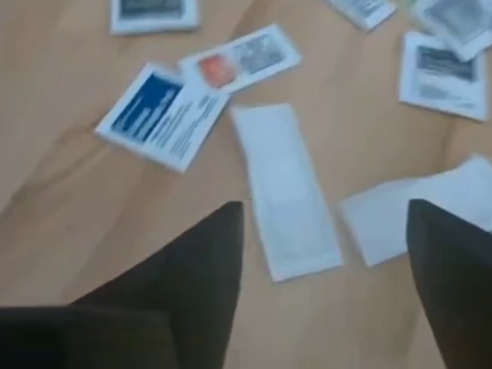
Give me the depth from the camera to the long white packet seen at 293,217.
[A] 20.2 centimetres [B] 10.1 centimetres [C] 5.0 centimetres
A
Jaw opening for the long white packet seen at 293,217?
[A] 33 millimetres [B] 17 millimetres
A
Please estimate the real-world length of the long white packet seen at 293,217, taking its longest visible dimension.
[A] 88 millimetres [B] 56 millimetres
A
